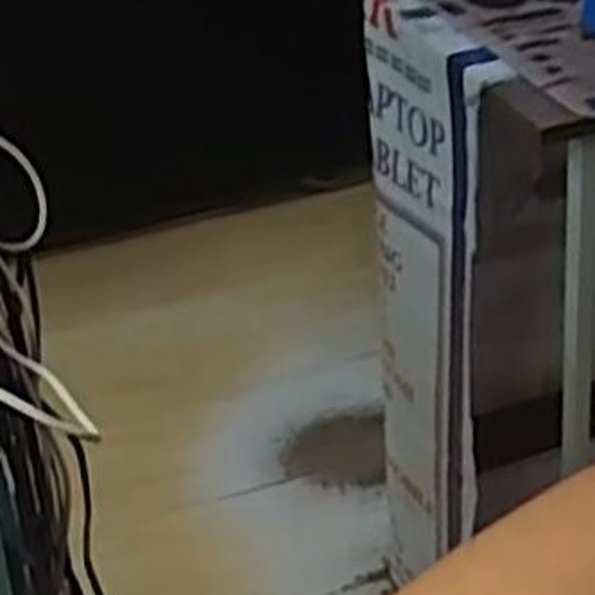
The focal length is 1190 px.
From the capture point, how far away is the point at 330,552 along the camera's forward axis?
4.356ft

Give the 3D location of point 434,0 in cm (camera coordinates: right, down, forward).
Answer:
(10.3, -22.2, 89.5)

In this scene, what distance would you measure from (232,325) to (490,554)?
1.451 meters

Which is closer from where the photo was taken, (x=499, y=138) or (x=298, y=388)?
(x=499, y=138)

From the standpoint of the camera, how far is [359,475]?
143.2cm

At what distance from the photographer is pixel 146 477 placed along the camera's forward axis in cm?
142.1

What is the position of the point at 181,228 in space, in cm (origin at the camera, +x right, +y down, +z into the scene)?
(-18.6, -11.1, 191.9)

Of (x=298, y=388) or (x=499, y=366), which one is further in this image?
(x=298, y=388)

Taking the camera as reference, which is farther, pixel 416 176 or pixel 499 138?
pixel 499 138

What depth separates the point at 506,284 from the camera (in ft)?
3.703

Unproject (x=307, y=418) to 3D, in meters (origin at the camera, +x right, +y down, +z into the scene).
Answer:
(0.012, 0.154, 1.520)

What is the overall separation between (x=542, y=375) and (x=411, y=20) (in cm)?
44.1

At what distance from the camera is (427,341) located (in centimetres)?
98.2

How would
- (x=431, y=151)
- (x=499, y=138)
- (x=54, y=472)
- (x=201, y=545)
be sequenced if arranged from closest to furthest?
(x=54, y=472), (x=431, y=151), (x=499, y=138), (x=201, y=545)

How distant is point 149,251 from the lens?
6.141 feet

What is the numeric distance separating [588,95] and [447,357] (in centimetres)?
27.8

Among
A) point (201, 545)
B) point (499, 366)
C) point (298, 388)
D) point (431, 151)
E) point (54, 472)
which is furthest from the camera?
point (298, 388)

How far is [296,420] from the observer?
1.518 metres

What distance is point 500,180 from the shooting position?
3.482ft

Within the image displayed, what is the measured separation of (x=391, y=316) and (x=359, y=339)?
26.06 inches

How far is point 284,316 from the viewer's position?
1.788 meters

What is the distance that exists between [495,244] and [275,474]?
0.482 meters

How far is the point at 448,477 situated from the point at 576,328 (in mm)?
184
